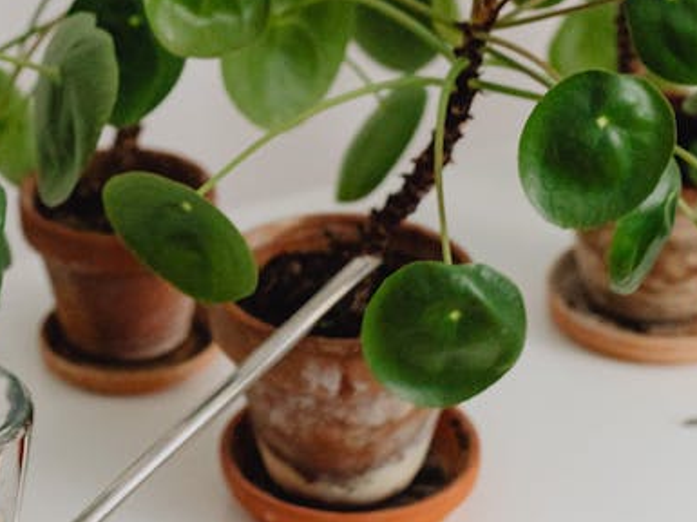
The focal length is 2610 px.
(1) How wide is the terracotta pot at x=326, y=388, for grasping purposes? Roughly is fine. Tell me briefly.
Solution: The terracotta pot at x=326, y=388: about 11 centimeters.
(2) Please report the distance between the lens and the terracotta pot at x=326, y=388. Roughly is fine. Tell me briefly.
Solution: About 108 centimeters.
